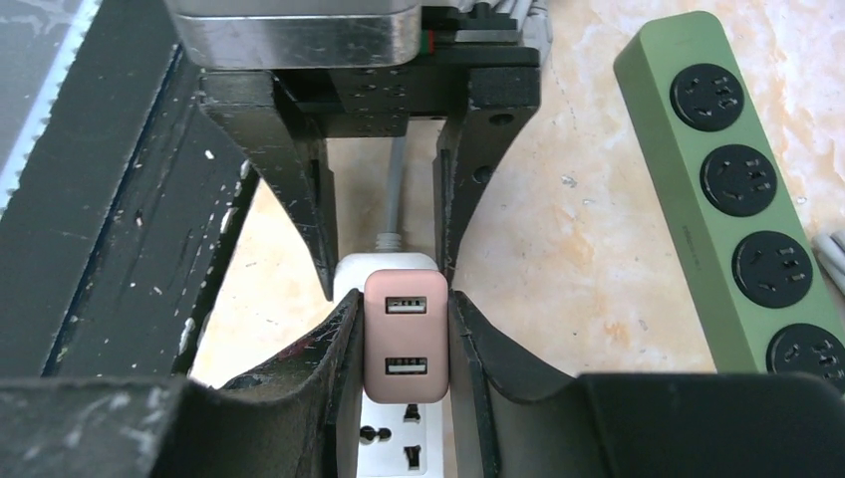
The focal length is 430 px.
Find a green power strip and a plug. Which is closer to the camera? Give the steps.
Green power strip: at (764, 304), depth ≈ 19.6 cm
Plug: at (406, 294), depth ≈ 12.9 cm
Depths: 12.9 < 19.6
Closer to the camera: plug
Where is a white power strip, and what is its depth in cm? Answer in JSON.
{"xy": [383, 457], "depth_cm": 18.5}
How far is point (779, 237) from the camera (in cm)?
20.1
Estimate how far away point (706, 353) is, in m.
0.222
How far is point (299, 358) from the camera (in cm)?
8.8
